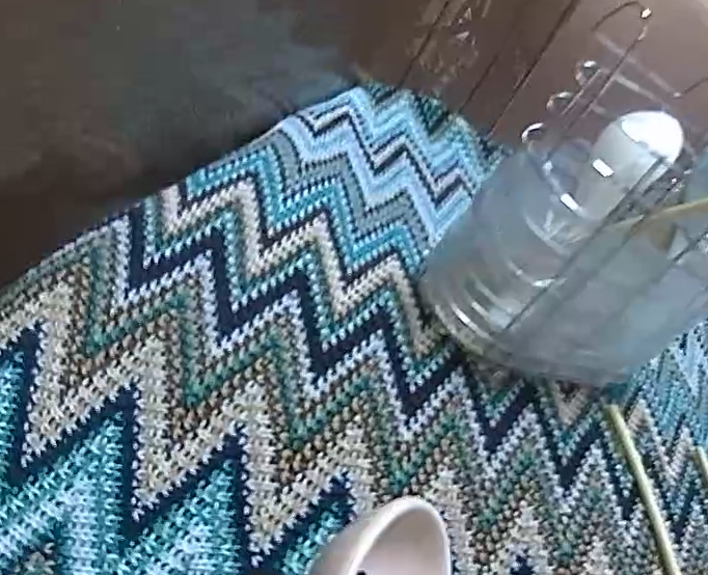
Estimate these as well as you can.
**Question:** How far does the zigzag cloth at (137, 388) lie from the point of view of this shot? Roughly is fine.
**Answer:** Close to 0.20m.

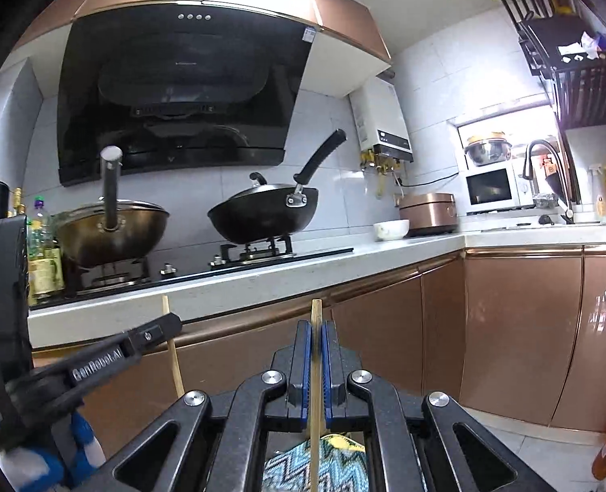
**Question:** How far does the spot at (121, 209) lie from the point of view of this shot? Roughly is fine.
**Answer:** Close to 0.39m.

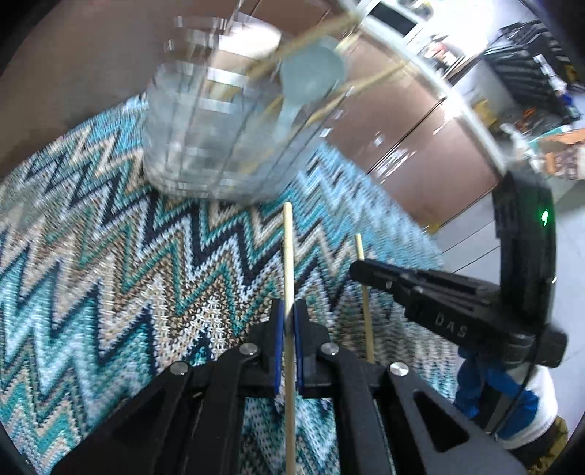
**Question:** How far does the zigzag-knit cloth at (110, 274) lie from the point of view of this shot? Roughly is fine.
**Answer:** Close to 0.11m.

